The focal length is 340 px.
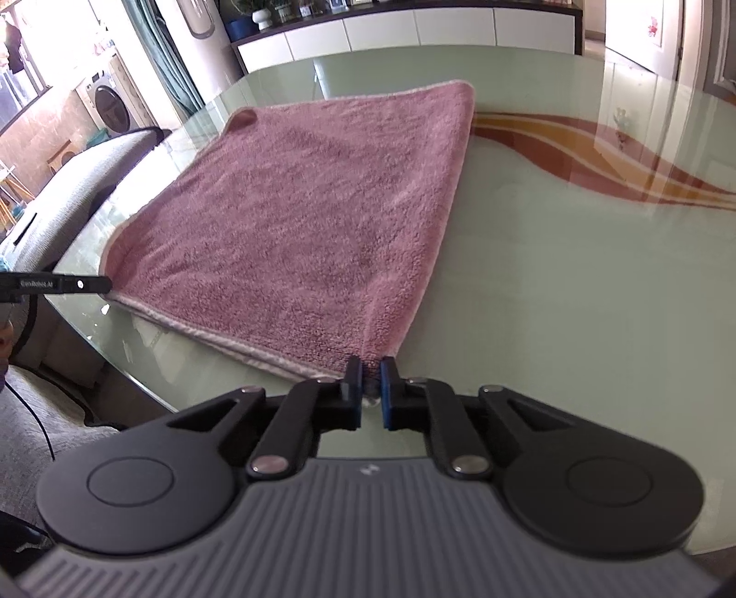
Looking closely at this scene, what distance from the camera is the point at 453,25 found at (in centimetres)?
121.5

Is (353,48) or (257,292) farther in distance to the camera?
(353,48)

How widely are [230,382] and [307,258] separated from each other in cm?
9.5

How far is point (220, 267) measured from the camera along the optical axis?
0.24 meters

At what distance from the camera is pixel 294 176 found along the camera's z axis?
29.4 cm

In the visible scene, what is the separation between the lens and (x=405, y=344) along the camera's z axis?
182 millimetres

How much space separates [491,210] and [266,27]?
224.7 centimetres

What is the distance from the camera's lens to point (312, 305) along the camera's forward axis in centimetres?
20.3

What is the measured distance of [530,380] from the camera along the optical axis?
157 millimetres

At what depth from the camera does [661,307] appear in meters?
0.16

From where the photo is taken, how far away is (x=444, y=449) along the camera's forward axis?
6.1cm

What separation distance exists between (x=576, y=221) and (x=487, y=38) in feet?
4.99

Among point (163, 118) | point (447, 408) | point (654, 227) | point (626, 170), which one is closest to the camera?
point (447, 408)

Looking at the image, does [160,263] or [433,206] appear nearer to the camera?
[433,206]

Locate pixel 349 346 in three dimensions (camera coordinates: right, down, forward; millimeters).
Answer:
(-10, 30, 169)

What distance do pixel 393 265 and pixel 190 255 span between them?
0.17 m

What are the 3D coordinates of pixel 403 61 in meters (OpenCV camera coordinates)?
(0.054, -0.363, 0.474)
